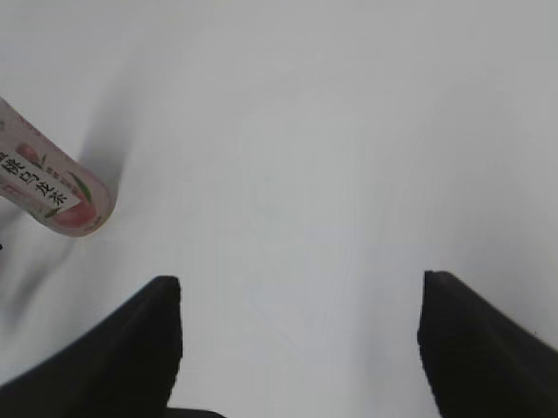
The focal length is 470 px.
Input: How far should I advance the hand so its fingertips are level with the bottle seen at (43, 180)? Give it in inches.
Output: It's 10.2 inches.
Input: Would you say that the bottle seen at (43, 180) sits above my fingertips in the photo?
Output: Yes.
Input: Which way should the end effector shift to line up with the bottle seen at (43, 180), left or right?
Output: Going by the photo, left.
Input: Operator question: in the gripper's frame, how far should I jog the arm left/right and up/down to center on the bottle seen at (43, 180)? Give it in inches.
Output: Shift 8.0 inches to the left and 2.4 inches down.
